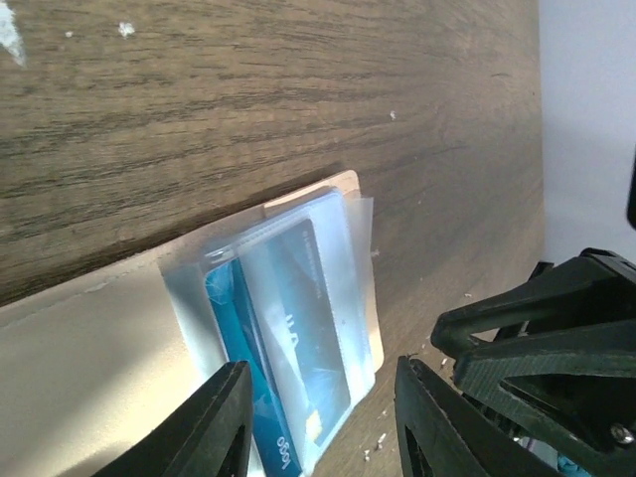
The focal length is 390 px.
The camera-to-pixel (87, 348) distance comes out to 96 millimetres.
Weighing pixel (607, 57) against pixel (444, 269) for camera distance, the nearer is pixel (444, 269).
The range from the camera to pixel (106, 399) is 98 millimetres.
